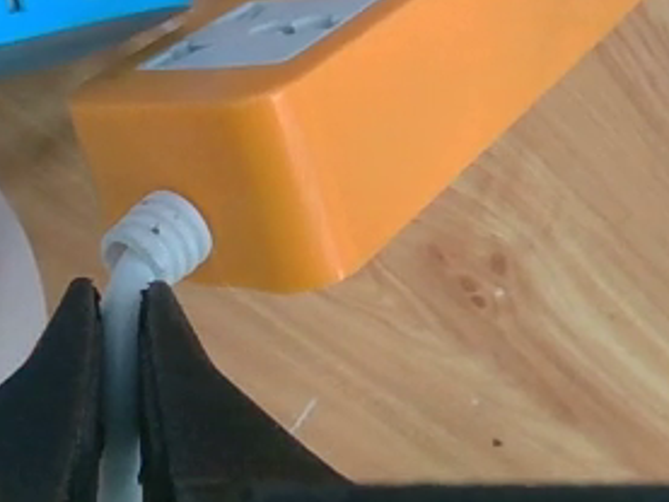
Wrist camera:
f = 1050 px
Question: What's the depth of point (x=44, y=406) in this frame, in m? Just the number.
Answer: 0.097

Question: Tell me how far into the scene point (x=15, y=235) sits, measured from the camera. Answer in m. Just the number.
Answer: 0.188

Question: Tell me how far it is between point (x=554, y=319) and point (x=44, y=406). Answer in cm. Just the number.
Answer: 21.0

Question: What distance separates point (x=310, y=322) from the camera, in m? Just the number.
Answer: 0.253

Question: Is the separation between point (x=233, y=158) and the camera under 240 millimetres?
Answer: Yes.

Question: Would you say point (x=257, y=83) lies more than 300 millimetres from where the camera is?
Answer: No.

